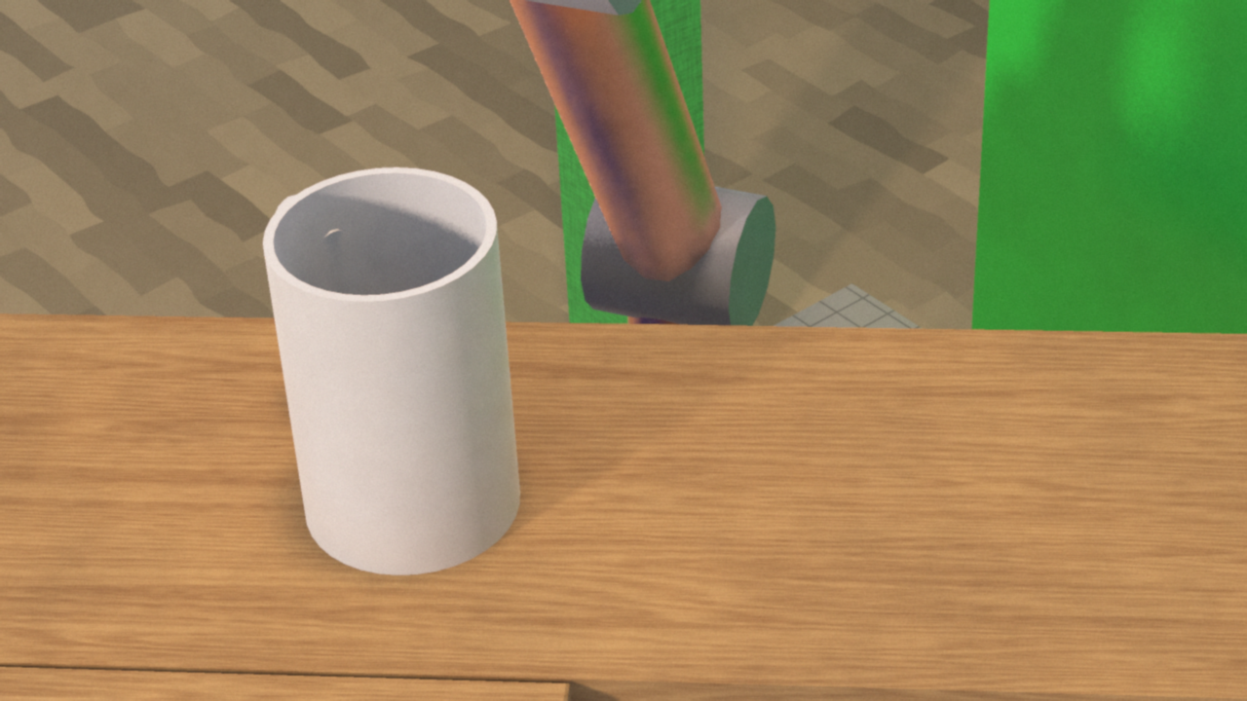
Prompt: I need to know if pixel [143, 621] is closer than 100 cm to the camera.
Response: yes

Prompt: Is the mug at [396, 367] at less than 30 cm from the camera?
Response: no

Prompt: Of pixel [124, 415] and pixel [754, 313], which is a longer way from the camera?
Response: pixel [754, 313]

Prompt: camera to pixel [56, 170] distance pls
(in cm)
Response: ~288.7 cm

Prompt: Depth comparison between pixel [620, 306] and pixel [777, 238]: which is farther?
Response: pixel [777, 238]

